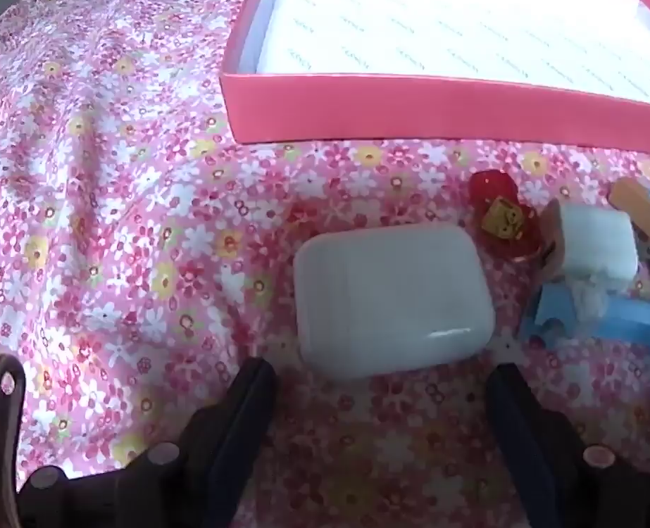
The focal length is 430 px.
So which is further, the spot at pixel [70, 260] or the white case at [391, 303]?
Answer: spot at pixel [70, 260]
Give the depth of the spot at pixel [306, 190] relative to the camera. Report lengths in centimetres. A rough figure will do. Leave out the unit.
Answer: 15
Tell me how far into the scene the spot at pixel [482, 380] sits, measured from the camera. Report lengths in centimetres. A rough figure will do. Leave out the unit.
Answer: 12
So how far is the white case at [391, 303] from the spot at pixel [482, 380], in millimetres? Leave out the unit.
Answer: 37
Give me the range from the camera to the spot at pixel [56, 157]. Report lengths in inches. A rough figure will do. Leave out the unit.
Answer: 6
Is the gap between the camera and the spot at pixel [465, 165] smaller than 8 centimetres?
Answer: no
